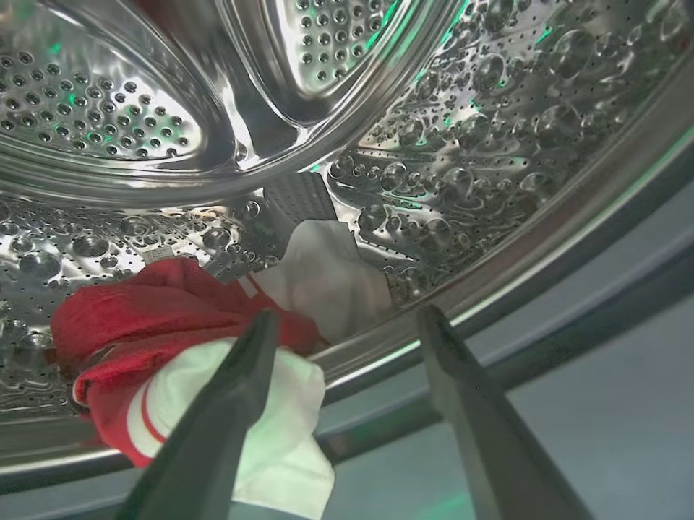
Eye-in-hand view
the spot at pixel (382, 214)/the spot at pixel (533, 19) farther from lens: the spot at pixel (382, 214)
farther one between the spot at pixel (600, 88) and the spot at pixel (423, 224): the spot at pixel (423, 224)
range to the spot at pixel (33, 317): 25.1 cm
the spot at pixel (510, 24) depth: 24.2 cm
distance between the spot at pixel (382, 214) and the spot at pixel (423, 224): 3.9 cm
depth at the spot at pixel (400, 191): 30.3 cm
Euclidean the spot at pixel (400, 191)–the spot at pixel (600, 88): 14.8 cm
